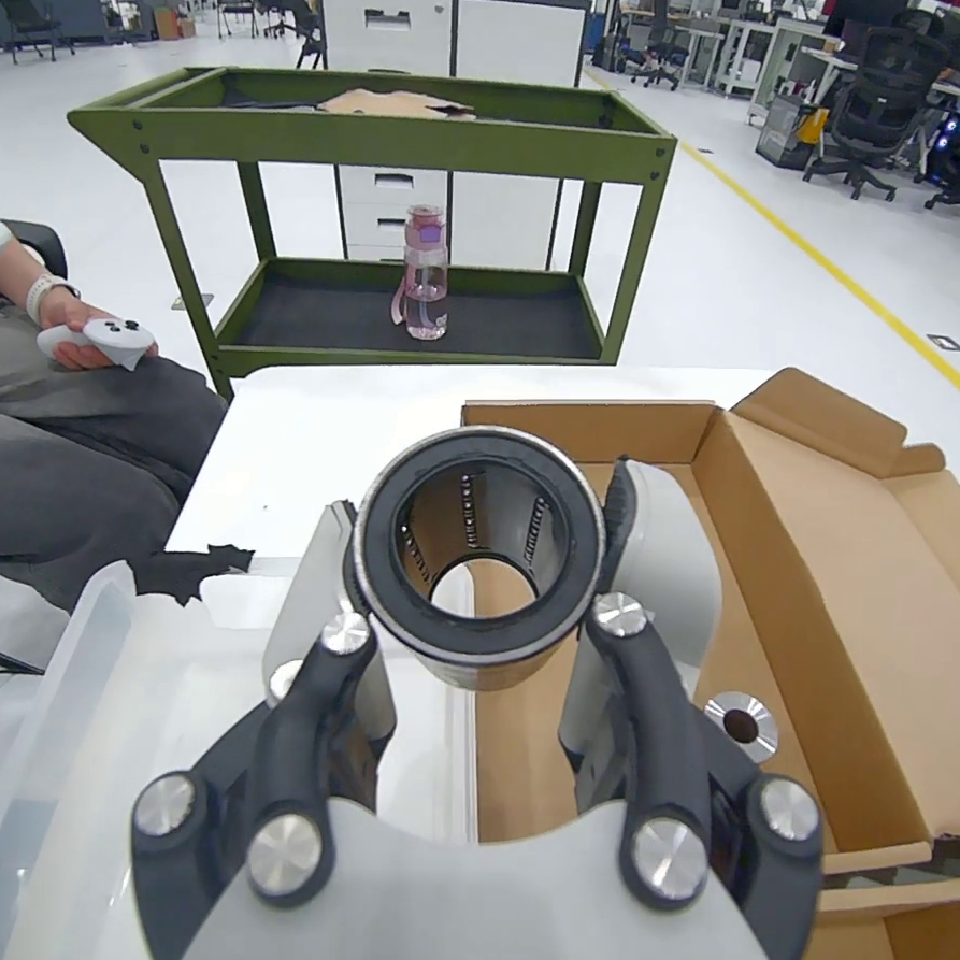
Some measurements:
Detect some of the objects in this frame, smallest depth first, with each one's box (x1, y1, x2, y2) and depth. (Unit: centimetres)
1. pink water bottle: [391, 205, 447, 341], 90.3 cm
2. green utility cart: [69, 68, 676, 396], 97.5 cm
3. black office chair: [803, 28, 948, 201], 284.1 cm

